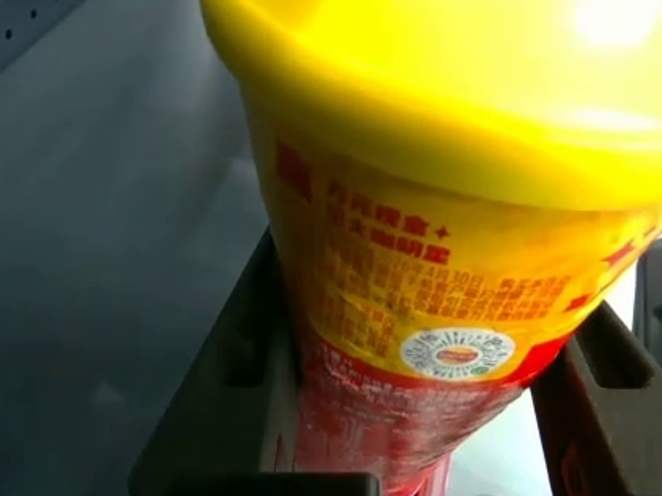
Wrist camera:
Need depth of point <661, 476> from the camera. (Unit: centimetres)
6.1 cm
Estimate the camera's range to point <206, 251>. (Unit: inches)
10.7 in
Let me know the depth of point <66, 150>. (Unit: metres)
0.301 m
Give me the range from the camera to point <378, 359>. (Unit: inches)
2.9 in
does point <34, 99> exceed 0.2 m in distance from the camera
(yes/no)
yes
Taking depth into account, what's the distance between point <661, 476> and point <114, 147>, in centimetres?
30.6 cm
